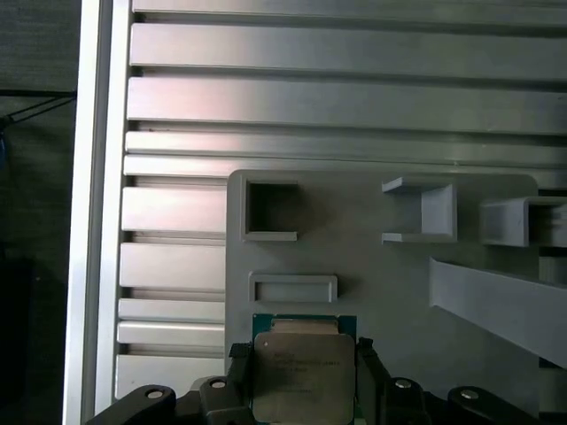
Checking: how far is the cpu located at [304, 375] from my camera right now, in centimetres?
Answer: Depth: 14.5 cm.
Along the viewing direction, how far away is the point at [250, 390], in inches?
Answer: 5.5 in or so.
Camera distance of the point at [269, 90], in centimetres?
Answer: It's about 25.3 cm away.
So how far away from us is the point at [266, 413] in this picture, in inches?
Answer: 5.7 in or so.
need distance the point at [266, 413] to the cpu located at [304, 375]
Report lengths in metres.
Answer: It's about 0.022 m.
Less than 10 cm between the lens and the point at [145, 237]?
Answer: No.
